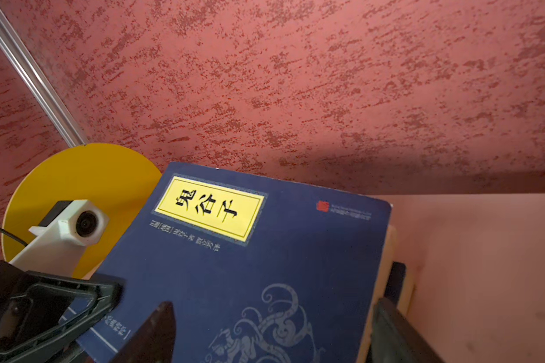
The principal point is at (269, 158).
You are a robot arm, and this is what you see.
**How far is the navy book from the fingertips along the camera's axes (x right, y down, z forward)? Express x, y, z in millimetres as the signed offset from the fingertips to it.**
(-7, 0, 66)

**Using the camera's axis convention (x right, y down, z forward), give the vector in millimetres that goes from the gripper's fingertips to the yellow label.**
(-34, -17, 95)

